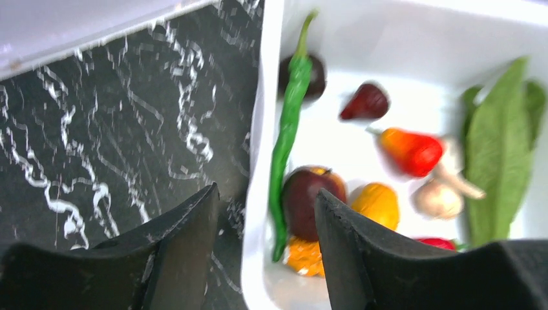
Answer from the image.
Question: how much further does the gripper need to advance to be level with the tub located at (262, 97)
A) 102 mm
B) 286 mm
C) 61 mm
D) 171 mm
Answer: A) 102 mm

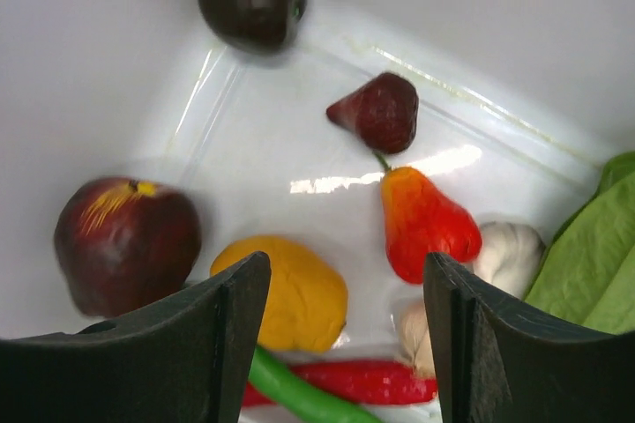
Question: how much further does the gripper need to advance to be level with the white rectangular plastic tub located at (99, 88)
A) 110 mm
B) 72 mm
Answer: A) 110 mm

